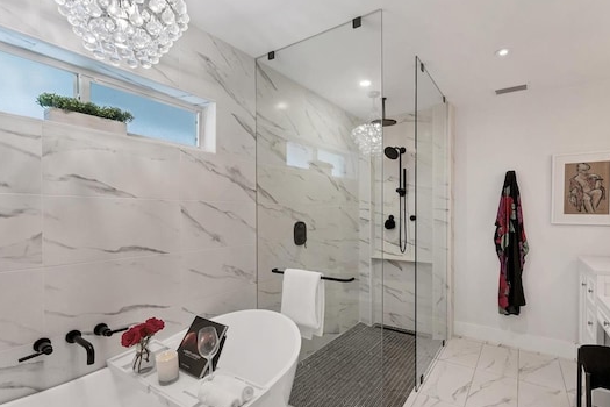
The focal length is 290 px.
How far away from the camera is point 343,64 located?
217 centimetres

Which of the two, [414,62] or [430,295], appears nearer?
[414,62]

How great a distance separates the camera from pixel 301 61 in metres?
2.33

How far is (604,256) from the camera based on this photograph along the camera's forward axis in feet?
8.12

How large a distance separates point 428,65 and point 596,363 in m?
2.44

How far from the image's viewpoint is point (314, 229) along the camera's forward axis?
2.36 m

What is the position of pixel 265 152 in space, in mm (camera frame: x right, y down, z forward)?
(-312, -413, 2495)

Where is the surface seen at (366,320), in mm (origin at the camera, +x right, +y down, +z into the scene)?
(486, 907, 2207)

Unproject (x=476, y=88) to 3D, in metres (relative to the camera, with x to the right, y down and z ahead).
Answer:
(1.70, -1.12, 2.81)

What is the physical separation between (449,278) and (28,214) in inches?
135

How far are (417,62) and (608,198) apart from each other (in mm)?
2150

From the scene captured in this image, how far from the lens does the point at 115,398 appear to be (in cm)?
159

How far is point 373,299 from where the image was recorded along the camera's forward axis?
219 cm

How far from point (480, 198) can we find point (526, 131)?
2.60ft

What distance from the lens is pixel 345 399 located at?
83.8 inches

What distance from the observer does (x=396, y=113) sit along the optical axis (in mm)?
2272

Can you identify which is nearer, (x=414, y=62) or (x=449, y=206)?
(x=414, y=62)

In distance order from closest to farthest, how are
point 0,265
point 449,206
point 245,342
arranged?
point 0,265, point 245,342, point 449,206

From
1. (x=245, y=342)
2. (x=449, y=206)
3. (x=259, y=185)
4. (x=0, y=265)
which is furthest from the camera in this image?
(x=449, y=206)

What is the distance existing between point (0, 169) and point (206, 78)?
124 cm

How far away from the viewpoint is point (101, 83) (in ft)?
6.00

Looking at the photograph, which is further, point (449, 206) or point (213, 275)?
point (449, 206)

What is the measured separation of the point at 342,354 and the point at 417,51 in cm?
245
